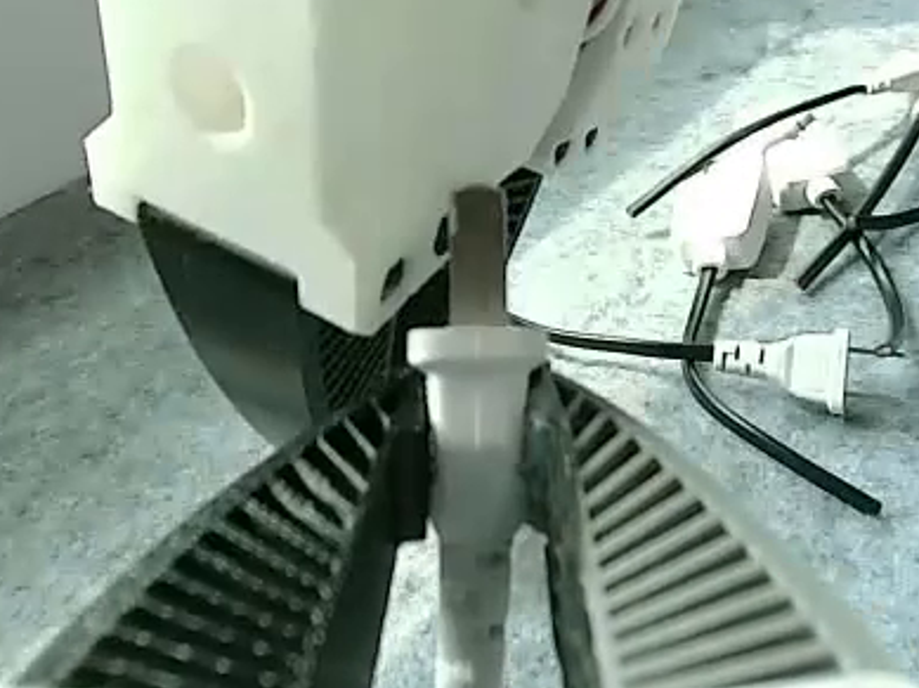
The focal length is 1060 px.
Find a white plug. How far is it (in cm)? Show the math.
Pixel: (806, 365)
Edges: (728, 372), (846, 372)
Size in the image = 846 - 728 = 118 px
Physical size ≈ 3.3 cm
Depth = focal length · physical size / size in the image = 1060 · 3.3 / 118 = 29.6 cm
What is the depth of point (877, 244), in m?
0.381
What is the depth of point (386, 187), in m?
0.124
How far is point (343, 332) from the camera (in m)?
0.140
